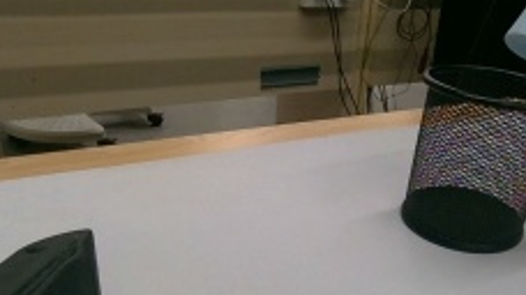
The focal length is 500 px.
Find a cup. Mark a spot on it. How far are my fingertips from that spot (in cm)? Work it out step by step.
Where the fingertips would meet: pixel (329, 249), depth ≈ 11.4 cm
Cup: pixel (494, 107), depth ≈ 27.3 cm
Ahead = object depth - fingertip depth = 27.3 - 11.4 = 15.9 cm
Right of the fingertips ≈ 10.4 cm
Down from the fingertips ≈ -6.7 cm
Distance = √(ahead² + right² + down²) = √(15.9² + 10.4² + (-6.7)²) = 20.1 cm
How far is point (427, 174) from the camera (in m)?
0.318
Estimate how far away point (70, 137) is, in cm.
179.5
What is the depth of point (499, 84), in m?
0.328
